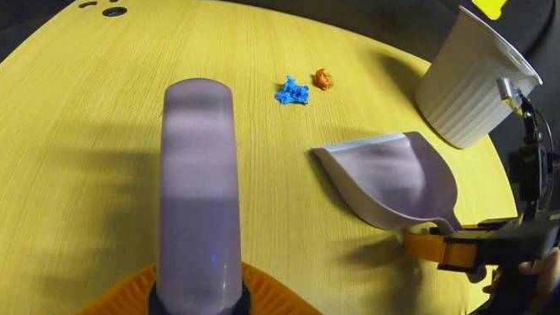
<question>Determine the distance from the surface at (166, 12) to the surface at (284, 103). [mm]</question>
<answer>341 millimetres</answer>
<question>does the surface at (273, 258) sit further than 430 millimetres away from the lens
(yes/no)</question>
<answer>no</answer>
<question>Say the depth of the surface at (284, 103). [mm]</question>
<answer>374 millimetres</answer>
